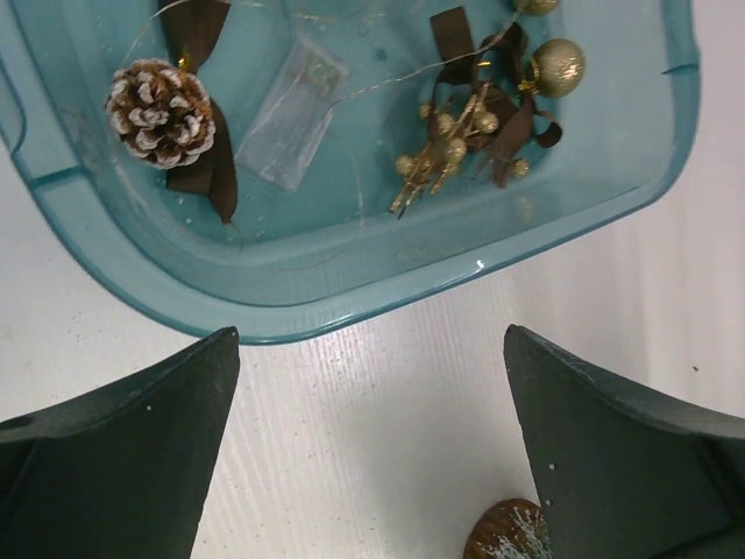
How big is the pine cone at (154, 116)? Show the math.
True size ~ 4.0 cm
Edges: (120, 135), (205, 90)
Size in pixels = sqrt((205 - 120)**2 + (135 - 90)**2) = 96 px
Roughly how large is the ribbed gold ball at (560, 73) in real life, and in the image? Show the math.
True size ~ 3.7 cm
Edges: (555, 38), (564, 95)
Size in pixels = sqrt((564 - 555)**2 + (95 - 38)**2) = 58 px
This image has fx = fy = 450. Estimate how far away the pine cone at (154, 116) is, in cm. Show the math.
Depth = focal length * true size / size in pixels = 450 * 4.0 / 96 = 18.8 cm
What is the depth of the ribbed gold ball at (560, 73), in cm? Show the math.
Depth = focal length * true size / size in pixels = 450 * 3.7 / 58 = 28.7 cm
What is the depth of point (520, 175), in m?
0.325
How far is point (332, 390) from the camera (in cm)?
27.2
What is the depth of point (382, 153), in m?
0.274
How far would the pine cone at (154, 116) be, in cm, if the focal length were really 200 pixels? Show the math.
Depth = focal length * true size / size in pixels = 200 * 4.0 / 96 = 8.3 cm
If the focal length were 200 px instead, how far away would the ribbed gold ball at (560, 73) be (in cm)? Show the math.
Depth = focal length * true size / size in pixels = 200 * 3.7 / 58 = 12.8 cm
